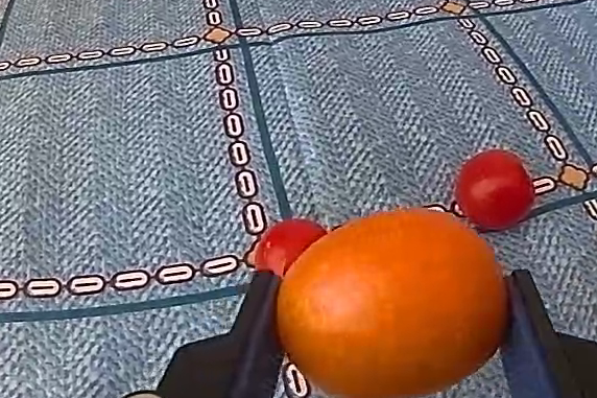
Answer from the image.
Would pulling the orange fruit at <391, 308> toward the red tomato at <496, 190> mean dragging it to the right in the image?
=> yes
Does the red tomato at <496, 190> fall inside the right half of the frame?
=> yes
